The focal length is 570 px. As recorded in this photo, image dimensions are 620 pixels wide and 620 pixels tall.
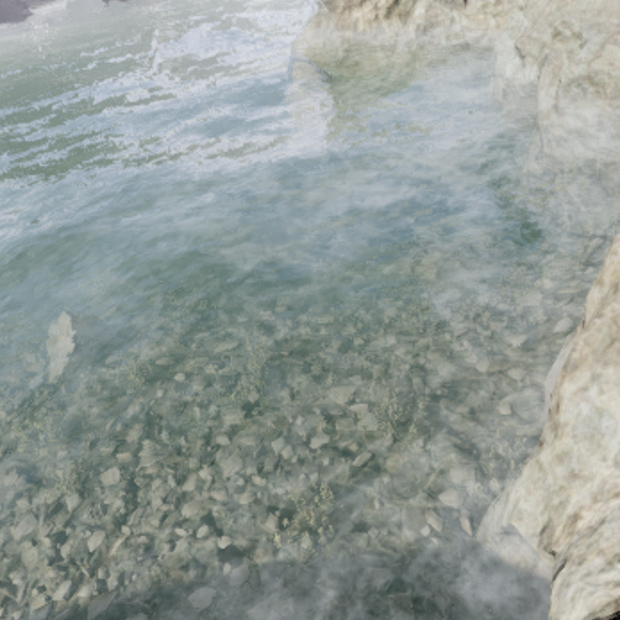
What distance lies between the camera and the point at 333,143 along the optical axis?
33.6 ft

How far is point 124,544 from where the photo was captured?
4.12 meters

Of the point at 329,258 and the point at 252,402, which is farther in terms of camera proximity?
the point at 329,258

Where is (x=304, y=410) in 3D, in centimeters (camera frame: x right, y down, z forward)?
(-4, 82, 472)

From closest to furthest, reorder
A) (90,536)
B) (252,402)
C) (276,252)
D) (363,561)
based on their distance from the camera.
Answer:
(363,561)
(90,536)
(252,402)
(276,252)

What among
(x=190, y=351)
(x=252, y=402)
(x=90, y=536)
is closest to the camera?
(x=90, y=536)

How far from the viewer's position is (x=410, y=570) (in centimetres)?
340

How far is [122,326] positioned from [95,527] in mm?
2552

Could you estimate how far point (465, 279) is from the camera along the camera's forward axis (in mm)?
5875

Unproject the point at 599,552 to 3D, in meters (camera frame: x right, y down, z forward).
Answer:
(1.18, 0.99, 2.31)

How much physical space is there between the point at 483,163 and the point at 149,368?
5507 mm

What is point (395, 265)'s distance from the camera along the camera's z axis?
6.44m

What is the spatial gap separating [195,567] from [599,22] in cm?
675

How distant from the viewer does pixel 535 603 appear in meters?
2.91

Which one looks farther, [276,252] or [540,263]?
[276,252]

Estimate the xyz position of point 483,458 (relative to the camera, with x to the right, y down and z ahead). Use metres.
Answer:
(1.18, 1.00, 3.86)

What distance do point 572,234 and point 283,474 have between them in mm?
3906

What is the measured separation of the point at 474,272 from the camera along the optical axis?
5.90 metres

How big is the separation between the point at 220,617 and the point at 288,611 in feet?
1.40

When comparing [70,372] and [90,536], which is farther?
[70,372]

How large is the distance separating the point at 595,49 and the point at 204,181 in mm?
6318

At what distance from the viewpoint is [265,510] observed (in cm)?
404

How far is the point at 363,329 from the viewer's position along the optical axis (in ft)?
18.1
